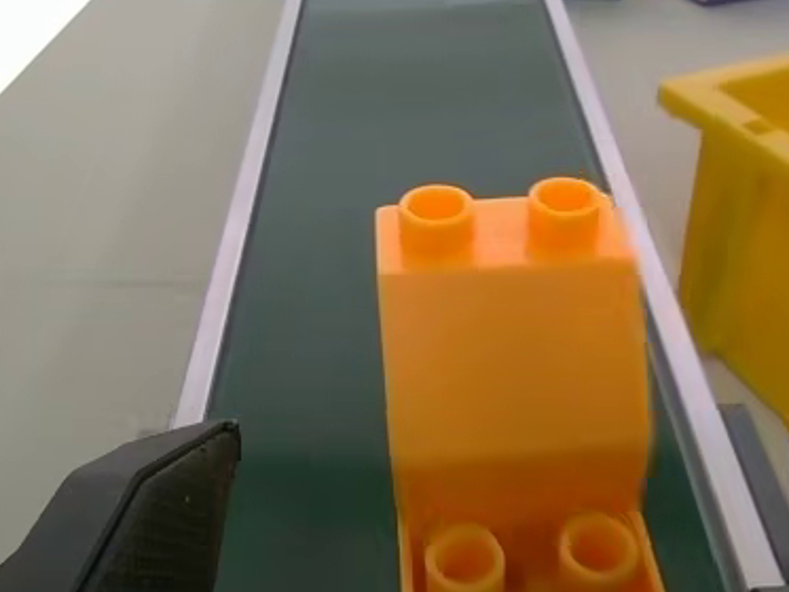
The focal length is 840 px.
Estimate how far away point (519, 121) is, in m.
0.22
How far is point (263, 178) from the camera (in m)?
0.20
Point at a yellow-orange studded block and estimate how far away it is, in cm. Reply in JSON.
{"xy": [512, 324], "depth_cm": 9.5}
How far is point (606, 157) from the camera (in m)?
0.21
